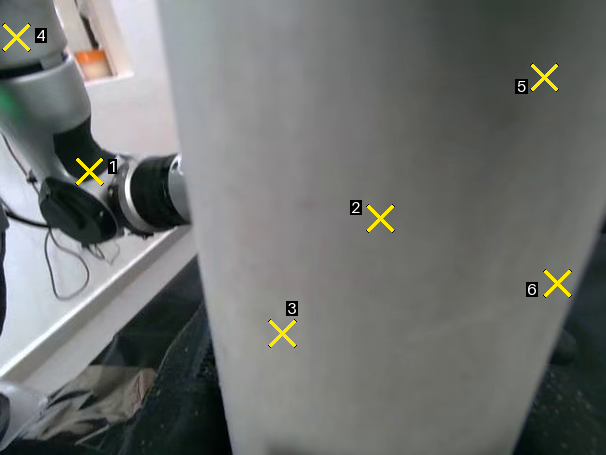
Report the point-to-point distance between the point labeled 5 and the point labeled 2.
about 2.4 cm
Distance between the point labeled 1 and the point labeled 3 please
about 31.0 cm
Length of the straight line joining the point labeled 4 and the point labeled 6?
about 31.7 cm
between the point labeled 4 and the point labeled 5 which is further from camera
the point labeled 4
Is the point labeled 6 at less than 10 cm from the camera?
yes
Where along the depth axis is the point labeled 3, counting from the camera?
about 5.8 cm
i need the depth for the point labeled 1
about 31.0 cm
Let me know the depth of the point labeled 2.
about 4.8 cm
